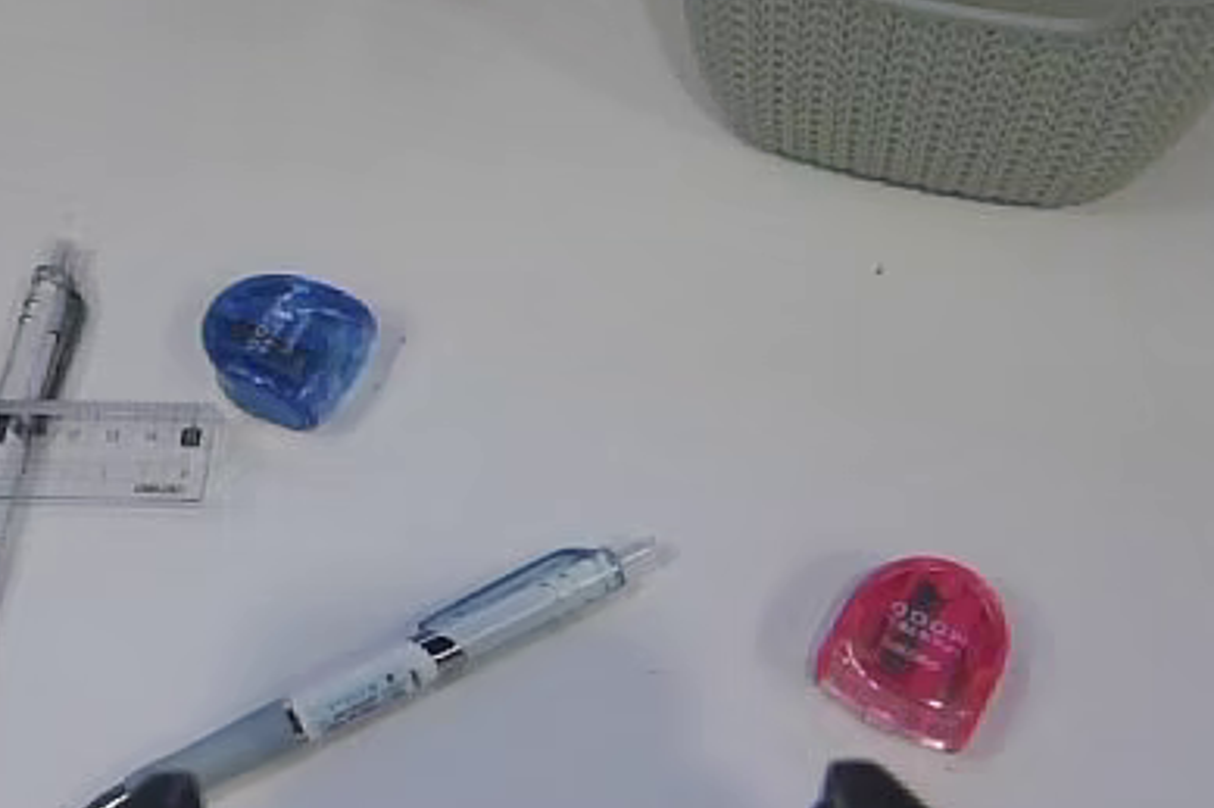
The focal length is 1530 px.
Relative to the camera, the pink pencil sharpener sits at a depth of 0.338 m.
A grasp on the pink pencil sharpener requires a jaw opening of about 0.037 m.
